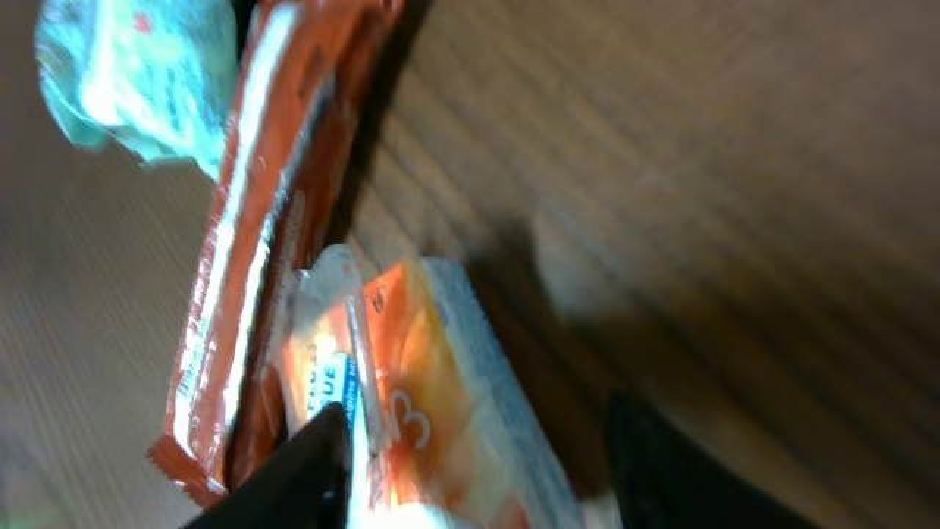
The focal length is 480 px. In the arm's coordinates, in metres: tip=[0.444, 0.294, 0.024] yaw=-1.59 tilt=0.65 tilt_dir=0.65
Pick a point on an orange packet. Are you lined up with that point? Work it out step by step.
Orange packet: at (426, 397)
Spot straight below the gripper: (465, 437)
Gap right in the image ≈ -0.009 m
Gap up in the image ≈ 0.007 m
Image right, in the arm's axes = (cos(yaw), sin(yaw)) = (cos(-1.59), sin(-1.59)) = (-0.019, -1.000)
Image up, in the arm's axes = (-sin(yaw), cos(yaw)) = (1.000, -0.019)
Move = gap right · image right + gap up · image up = -0.009 · (-0.019, -1.000) + 0.007 · (1.000, -0.019) = (0.007, 0.009) m
Goal = tip + move = (0.444, 0.294) + (0.007, 0.009) = (0.451, 0.303) m
Distance to move = √(0.007² + 0.009²) = 0.011 m
Lined up (within 0.02 m)? 0.011 < 0.02, so yes
